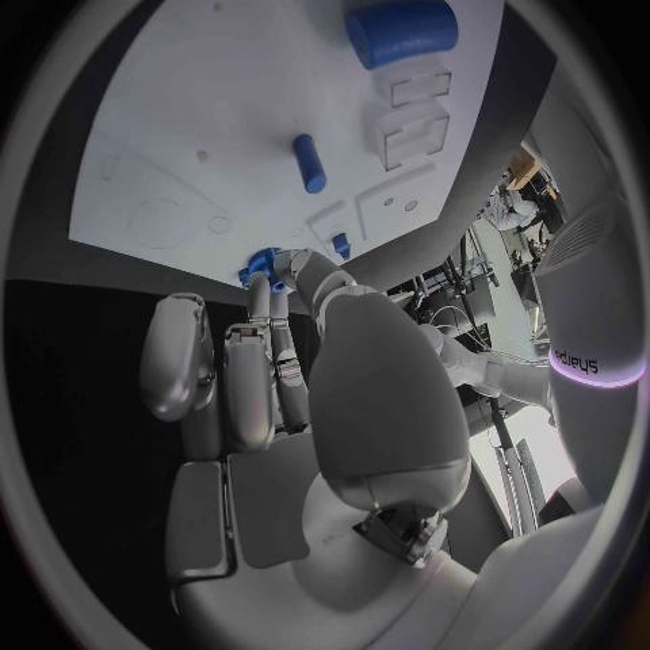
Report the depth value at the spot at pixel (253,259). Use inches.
9in
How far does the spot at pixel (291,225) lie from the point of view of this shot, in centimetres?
21cm
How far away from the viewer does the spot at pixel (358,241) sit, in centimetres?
30cm
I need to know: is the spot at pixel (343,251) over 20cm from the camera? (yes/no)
Yes
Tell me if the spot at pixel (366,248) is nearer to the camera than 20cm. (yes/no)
No
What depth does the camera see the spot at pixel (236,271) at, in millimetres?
250mm
